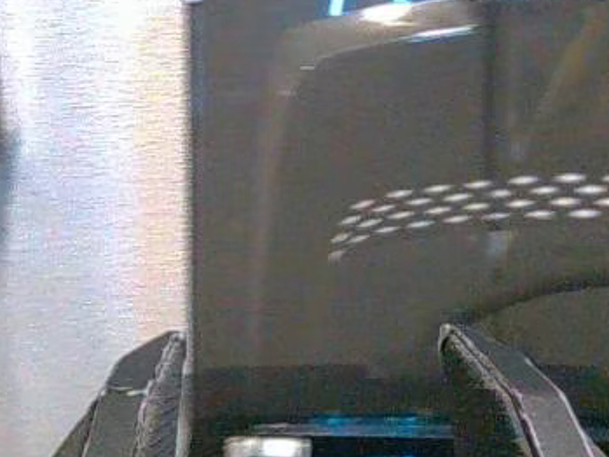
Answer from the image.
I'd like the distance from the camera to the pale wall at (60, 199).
approximately 501 millimeters
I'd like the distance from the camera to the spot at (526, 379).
approximately 91 millimeters
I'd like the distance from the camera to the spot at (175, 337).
approximately 106 millimeters
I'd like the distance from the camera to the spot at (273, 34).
approximately 364 millimeters
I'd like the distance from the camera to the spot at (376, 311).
approximately 395 millimeters
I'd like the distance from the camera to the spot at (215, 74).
approximately 365 millimeters
